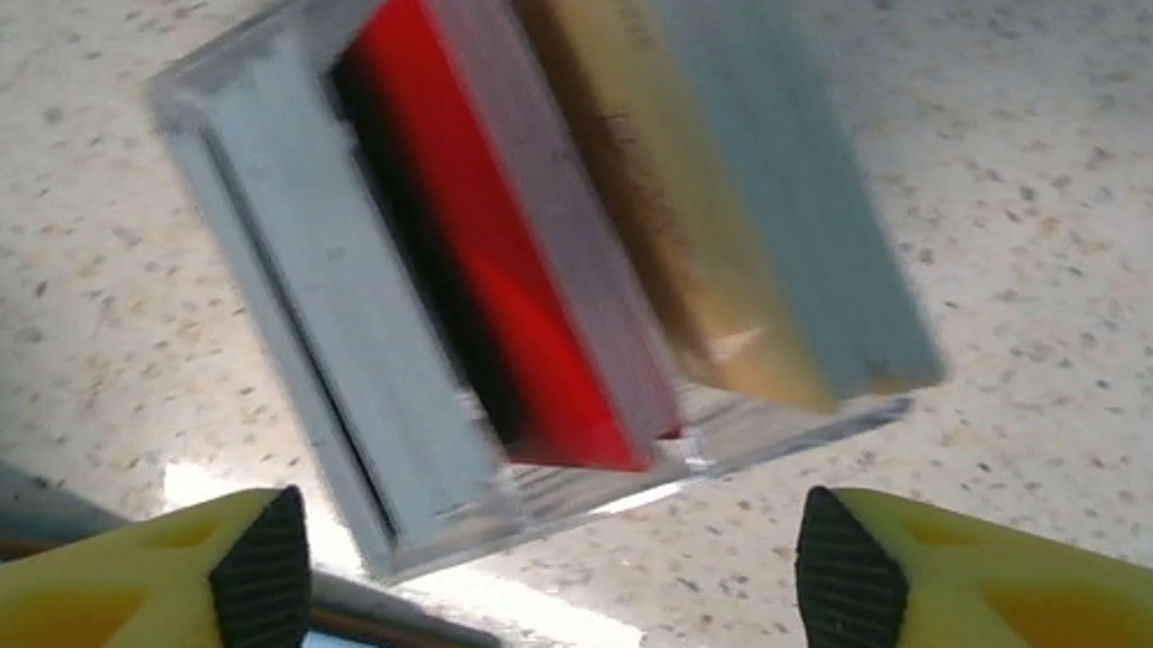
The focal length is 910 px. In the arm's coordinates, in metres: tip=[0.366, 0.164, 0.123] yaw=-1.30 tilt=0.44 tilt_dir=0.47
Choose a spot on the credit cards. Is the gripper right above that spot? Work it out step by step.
Credit cards: pixel (501, 244)
Going straight down, the gripper lands at: (582, 405)
Offset right in the picture ≈ -0.013 m
Offset up in the picture ≈ 0.025 m
Picture right, in the arm's axes = (cos(yaw), sin(yaw)) = (cos(-1.30), sin(-1.30)) = (0.267, -0.964)
Picture up, in the arm's axes = (-sin(yaw), cos(yaw)) = (0.964, 0.267)
Move = offset right × picture right + offset up × picture up = -0.013 × (0.267, -0.964) + 0.025 × (0.964, 0.267) = (0.021, 0.019) m
Target = tip + move = (0.366, 0.164) + (0.021, 0.019) = (0.387, 0.183) m
Length of the move = √(0.021² + 0.019²) = 0.028 m
Lined up (within 0.02 m)? 0.028 ≥ 0.02, so no
